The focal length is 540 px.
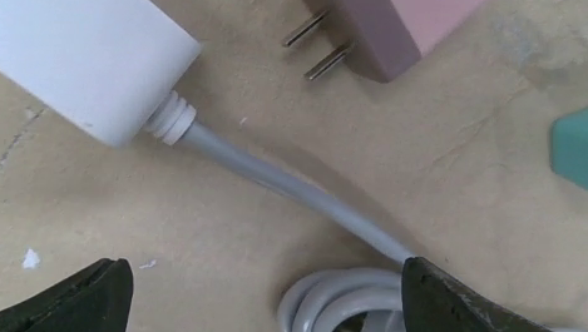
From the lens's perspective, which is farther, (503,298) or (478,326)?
(503,298)

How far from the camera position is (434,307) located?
0.115 meters

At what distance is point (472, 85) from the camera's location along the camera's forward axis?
0.647 feet

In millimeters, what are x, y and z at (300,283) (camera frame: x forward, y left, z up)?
(196, -2, -43)

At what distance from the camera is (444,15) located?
156 mm

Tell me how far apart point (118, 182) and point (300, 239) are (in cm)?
6.7

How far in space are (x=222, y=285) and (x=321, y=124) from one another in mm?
68

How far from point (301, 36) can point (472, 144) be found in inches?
3.17

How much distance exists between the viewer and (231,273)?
19.4 centimetres

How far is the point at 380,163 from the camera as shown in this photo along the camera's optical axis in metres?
0.197

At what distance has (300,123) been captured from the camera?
0.183m

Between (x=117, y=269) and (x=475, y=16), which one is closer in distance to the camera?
(x=117, y=269)

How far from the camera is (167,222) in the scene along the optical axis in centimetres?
18.1

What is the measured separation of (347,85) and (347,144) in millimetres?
21

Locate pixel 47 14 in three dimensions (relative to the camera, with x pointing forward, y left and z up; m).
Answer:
(0.107, 0.049, 0.030)

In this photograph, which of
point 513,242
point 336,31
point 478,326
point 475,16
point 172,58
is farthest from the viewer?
point 513,242

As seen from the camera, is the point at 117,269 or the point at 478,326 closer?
the point at 478,326

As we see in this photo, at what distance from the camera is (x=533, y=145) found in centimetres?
21.4

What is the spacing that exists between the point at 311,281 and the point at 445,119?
0.252 feet

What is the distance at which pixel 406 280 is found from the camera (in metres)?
0.141

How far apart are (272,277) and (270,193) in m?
0.033

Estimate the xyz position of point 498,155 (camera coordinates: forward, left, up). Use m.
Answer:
(0.210, -0.080, 0.004)

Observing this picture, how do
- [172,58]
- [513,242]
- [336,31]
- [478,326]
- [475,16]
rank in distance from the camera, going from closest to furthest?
1. [478,326]
2. [172,58]
3. [336,31]
4. [475,16]
5. [513,242]
